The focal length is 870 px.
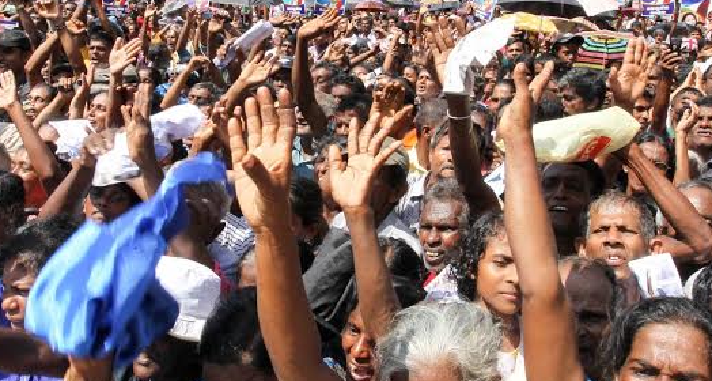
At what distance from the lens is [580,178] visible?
370cm

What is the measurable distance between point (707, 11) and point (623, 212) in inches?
717

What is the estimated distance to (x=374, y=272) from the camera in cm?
227

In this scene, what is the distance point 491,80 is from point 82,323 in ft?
22.2

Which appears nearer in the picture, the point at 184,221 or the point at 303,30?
the point at 184,221

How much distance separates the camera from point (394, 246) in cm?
306

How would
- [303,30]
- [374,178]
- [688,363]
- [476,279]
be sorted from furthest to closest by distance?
[303,30], [476,279], [374,178], [688,363]

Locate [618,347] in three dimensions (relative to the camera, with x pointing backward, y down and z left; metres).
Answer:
(-1.96, 0.35, -0.59)

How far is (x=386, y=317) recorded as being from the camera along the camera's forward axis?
2.29 metres

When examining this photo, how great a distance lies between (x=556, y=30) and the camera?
35.6 ft

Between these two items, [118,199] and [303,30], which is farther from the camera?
[303,30]

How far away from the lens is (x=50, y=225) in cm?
253

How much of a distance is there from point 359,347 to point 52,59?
639cm

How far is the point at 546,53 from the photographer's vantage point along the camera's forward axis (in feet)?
33.2

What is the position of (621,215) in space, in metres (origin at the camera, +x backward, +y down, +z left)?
(-3.19, 0.09, -0.96)

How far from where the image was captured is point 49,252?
239 centimetres

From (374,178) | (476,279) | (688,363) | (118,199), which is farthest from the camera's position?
(118,199)

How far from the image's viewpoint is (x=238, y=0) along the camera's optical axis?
13.9 meters

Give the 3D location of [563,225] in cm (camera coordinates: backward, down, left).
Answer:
(-364, 14, -86)

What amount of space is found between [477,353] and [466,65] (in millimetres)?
1324

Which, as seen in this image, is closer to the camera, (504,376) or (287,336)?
(287,336)

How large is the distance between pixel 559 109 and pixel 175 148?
2295mm

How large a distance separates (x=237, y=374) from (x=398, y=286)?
2.96 ft
